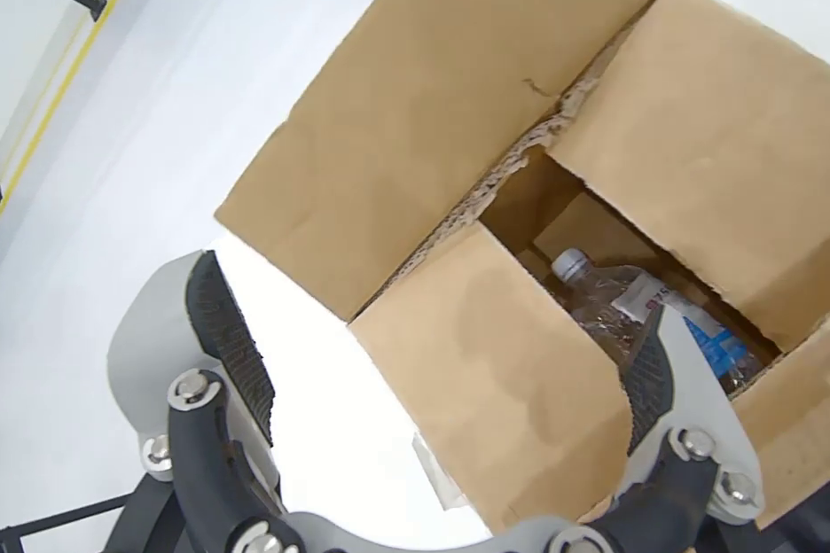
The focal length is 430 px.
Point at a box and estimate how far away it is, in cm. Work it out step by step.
Pixel: (530, 92)
Opposite edges: (451, 476), (783, 39)
Apparent span = √((783 - 451)² + (476 - 39)²) = 549 px
Physical span ≈ 31.6 cm
Distance from the camera = focal length × physical span / apparent span = 430 × 31.6 / 549 = 24.8 cm
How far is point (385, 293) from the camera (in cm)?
31.0
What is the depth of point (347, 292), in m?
0.31
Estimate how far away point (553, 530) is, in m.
0.06
